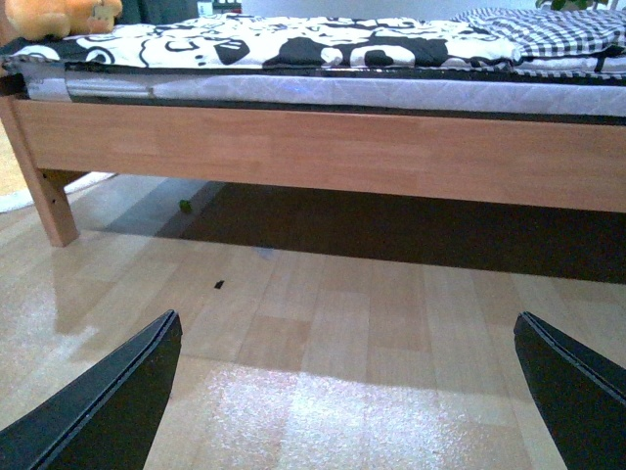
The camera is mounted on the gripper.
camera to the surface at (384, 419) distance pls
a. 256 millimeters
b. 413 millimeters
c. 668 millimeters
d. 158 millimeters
c.

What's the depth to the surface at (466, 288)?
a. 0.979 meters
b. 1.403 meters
a.

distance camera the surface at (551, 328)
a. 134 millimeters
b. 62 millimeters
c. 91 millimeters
c.

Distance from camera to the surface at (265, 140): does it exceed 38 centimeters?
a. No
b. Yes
b.

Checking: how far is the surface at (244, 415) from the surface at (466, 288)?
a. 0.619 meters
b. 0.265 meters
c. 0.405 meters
a.

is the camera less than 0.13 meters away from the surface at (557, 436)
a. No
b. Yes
b.

